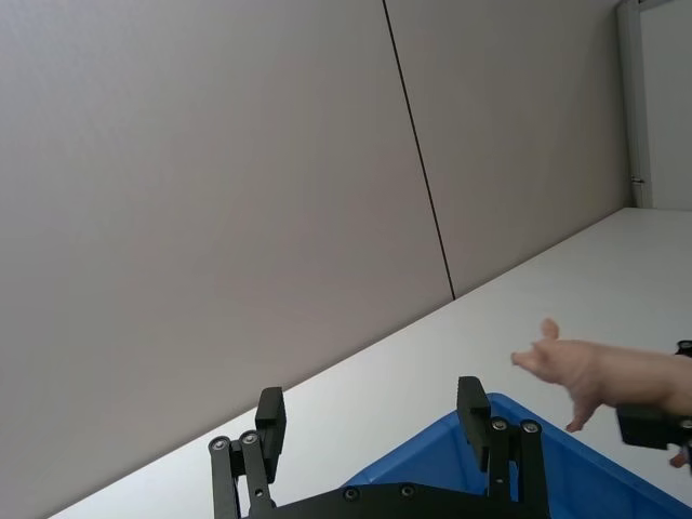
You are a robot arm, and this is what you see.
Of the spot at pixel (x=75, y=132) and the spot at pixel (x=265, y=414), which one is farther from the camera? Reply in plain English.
Of the spot at pixel (x=265, y=414) and the spot at pixel (x=75, y=132), the one farther from the camera is the spot at pixel (x=75, y=132).
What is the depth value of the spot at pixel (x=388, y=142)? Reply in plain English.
The spot at pixel (x=388, y=142) has a depth from the camera of 0.569 m.
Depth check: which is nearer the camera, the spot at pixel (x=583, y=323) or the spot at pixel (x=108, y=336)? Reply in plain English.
Of the spot at pixel (x=583, y=323) and the spot at pixel (x=108, y=336), the one in front from the camera's view is the spot at pixel (x=108, y=336).
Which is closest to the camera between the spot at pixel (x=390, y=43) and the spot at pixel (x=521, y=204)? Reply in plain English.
Measured from the camera, the closer of the spot at pixel (x=390, y=43) and the spot at pixel (x=521, y=204) is the spot at pixel (x=390, y=43).
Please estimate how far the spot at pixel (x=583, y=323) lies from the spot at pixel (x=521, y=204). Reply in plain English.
The segment joining the spot at pixel (x=583, y=323) and the spot at pixel (x=521, y=204) has a length of 0.238 m.
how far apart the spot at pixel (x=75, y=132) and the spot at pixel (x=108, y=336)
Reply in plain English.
In the real scene, the spot at pixel (x=75, y=132) and the spot at pixel (x=108, y=336) are separated by 0.210 m, point to point.
